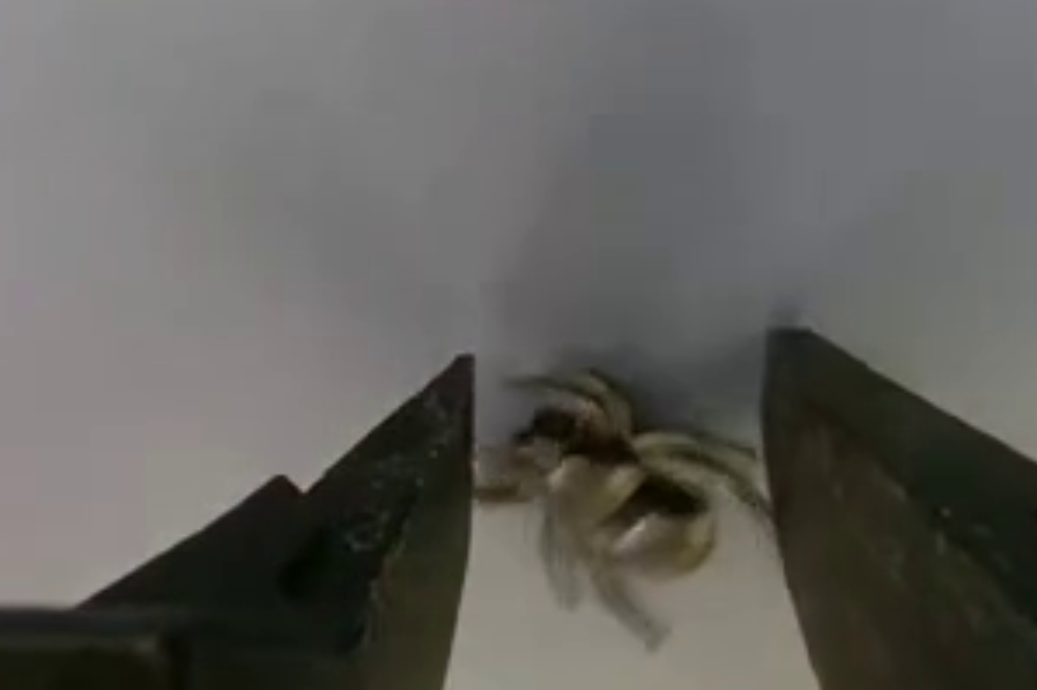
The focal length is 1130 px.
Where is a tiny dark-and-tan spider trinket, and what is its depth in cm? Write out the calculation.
Position in the image: (608, 497)
Opposite edges: (499, 448), (711, 552)
Apparent span = √((711 − 499)² + (552 − 448)²) = 236 px
Actual span ≈ 2.5 cm
Distance = focal length × actual span ÷ apparent span = 1130 × 2.5 ÷ 236 = 12.0 cm
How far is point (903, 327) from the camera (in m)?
0.11
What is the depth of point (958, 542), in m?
0.07
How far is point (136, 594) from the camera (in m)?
0.06
